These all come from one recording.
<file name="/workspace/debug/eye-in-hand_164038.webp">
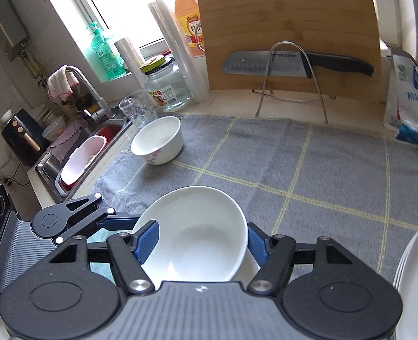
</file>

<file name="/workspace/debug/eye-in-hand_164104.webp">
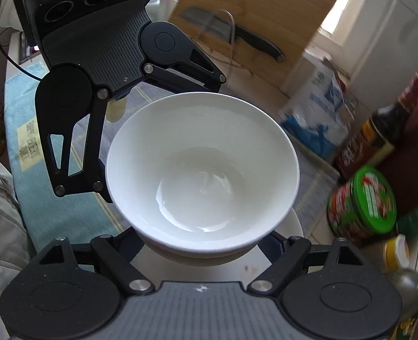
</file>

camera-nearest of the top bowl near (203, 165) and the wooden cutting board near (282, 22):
top bowl
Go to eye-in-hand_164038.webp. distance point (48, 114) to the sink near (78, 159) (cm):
76.9
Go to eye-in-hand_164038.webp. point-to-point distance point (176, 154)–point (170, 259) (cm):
26.8
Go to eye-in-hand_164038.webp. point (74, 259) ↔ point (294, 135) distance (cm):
35.4
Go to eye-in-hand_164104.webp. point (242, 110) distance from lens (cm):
12.4
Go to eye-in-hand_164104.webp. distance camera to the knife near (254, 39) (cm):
32.9
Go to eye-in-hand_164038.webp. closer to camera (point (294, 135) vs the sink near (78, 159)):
point (294, 135)
